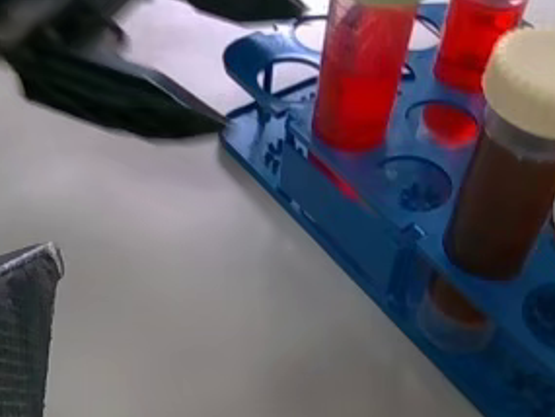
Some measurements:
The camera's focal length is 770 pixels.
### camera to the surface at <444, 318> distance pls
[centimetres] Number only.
26.3

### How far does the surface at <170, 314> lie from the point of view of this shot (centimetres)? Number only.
27.4

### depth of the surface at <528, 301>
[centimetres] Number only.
23.4

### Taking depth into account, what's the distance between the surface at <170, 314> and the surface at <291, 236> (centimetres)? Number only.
6.0

